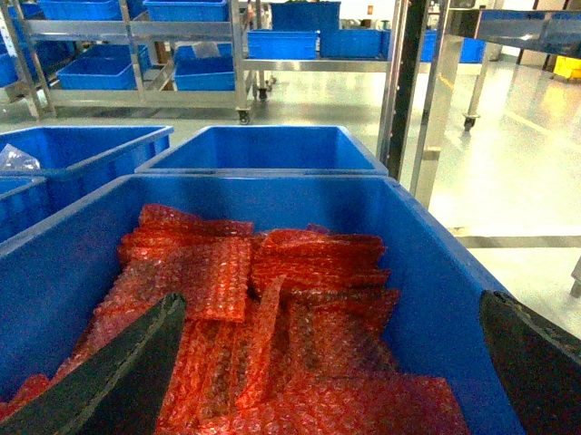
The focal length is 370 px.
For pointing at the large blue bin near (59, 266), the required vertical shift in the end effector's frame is down.
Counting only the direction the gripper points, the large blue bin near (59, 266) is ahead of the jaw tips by 6.8 inches.
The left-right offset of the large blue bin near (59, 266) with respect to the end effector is 8.6 inches left.
